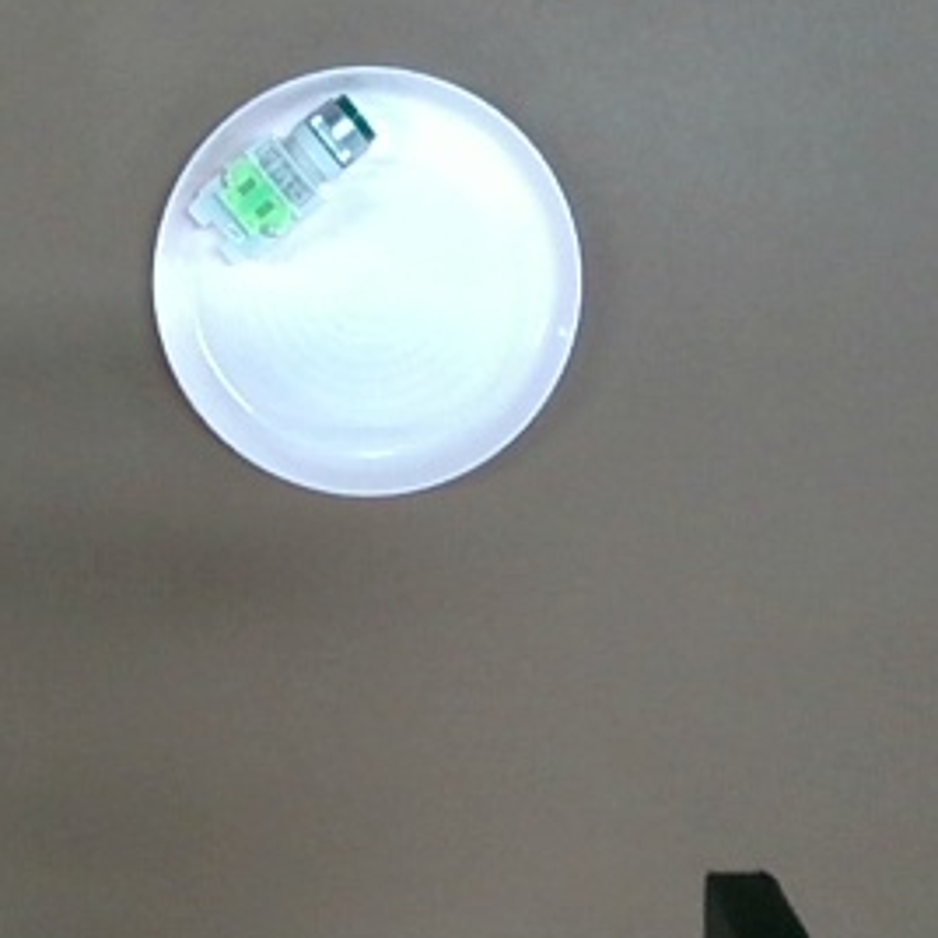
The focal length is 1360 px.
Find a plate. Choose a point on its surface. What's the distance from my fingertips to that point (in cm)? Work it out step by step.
Where the fingertips would meet: at (306, 901), depth ≈ 16.4 cm
Plate: at (369, 358), depth ≈ 60.2 cm
Forward = object depth - fingertip depth = 60.2 - 16.4 = 43.8 cm
Right of the fingertips ≈ -0.1 cm
Down from the fingertips ≈ -8.2 cm
Total distance = sqrt(forward^2 + right^2 + down^2) = sqrt(43.8^2 + (-0.1)^2 + (-8.2)^2) = 44.6 cm
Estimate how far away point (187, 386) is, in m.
0.589
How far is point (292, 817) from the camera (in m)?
0.637
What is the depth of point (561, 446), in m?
0.611
